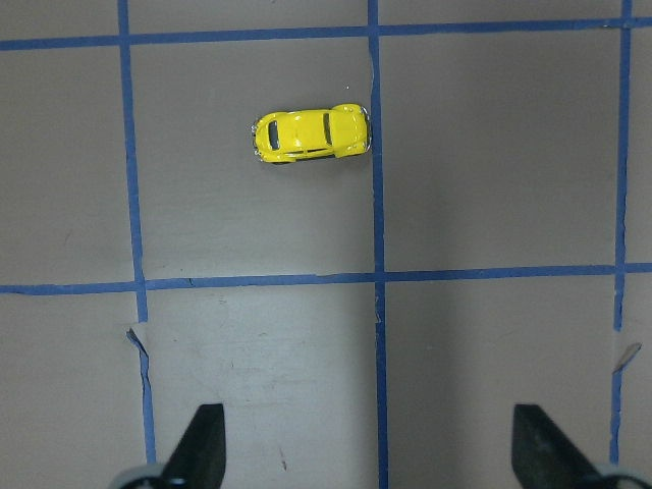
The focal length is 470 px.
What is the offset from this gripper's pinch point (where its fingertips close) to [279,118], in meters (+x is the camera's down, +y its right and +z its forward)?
(-0.174, -0.057, 0.269)

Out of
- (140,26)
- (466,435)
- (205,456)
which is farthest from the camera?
(466,435)

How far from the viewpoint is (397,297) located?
1.560 ft

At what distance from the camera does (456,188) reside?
466mm

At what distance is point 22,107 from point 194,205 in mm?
190

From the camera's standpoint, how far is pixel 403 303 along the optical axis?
0.476m

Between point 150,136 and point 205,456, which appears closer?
point 205,456

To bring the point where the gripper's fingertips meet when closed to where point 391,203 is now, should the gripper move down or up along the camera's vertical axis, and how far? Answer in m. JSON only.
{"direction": "up", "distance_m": 0.100}

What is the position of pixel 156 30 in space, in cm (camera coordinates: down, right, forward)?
(-20.7, -16.5, 45.1)

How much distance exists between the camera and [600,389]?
1.592 ft

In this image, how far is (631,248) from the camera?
472 millimetres

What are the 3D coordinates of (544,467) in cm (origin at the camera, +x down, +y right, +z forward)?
(5.8, 5.6, 12.3)

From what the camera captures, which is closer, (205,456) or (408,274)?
(205,456)

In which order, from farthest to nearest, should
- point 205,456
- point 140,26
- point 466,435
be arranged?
point 466,435 → point 140,26 → point 205,456

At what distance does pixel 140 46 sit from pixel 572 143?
16.90 inches

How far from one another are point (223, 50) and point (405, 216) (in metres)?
0.238

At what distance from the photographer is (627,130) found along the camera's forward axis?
18.18 inches

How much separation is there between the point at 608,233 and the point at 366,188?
0.808ft

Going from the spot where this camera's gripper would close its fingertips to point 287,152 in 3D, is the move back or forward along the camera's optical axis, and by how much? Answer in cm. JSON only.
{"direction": "forward", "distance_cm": 27.3}

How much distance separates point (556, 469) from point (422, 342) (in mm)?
368

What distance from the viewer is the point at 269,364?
481mm

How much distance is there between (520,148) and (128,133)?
382 millimetres

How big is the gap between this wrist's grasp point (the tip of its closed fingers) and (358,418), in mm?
348

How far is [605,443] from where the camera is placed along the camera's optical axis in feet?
1.609

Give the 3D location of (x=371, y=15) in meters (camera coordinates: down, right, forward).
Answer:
(-0.220, 0.041, 0.451)

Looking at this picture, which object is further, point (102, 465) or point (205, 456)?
point (102, 465)

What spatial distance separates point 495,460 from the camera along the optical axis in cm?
49.1
